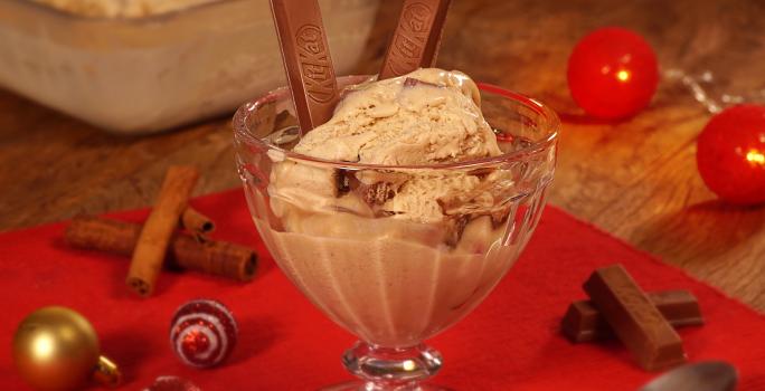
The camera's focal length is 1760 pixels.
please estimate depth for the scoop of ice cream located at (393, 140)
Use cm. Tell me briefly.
About 52.5 cm from the camera.

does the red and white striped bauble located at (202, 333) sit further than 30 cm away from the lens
Yes

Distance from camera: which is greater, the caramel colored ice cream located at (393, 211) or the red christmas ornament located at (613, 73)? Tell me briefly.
The red christmas ornament is more distant.

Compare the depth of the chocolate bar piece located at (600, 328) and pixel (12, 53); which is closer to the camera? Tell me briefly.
The chocolate bar piece located at (600, 328), by the look of it.

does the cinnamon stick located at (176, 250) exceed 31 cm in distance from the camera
Yes

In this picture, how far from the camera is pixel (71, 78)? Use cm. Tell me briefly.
Roughly 78.1 cm from the viewpoint.

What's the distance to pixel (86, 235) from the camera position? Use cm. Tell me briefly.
Roughly 68.1 cm.

